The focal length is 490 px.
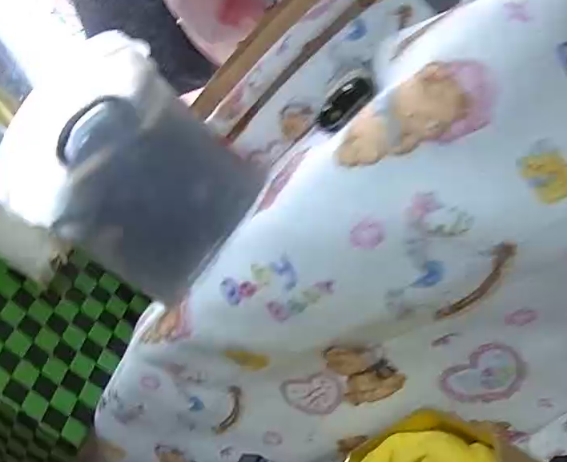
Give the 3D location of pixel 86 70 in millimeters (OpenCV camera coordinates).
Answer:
(-82, -67, 181)

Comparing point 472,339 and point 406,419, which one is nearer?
point 472,339

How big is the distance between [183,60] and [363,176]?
18.10 inches

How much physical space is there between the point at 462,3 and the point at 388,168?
57 millimetres

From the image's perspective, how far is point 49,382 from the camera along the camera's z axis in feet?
0.803

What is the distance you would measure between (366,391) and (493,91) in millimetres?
130

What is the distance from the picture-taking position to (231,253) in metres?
0.177

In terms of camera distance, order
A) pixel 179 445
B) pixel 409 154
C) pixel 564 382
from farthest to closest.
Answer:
pixel 179 445
pixel 564 382
pixel 409 154

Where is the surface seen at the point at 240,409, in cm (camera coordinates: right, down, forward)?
(-2.2, 8.0, 21.5)

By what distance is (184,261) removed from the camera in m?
0.203

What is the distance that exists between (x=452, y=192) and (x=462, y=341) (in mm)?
64

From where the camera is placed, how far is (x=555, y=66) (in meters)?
0.112

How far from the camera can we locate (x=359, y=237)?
0.484 ft

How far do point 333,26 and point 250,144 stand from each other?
0.076 metres

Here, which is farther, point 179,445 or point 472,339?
point 179,445

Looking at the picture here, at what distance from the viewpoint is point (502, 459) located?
0.127 meters

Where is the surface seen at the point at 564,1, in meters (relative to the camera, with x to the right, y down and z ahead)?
(0.067, -0.065, 0.104)

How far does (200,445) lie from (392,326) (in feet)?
0.437

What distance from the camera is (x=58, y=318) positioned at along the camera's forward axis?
0.900ft

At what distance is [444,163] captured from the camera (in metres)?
0.131

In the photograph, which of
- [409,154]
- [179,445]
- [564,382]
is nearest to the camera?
[409,154]

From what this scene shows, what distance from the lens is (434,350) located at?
0.567ft

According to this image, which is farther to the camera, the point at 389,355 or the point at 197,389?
the point at 197,389
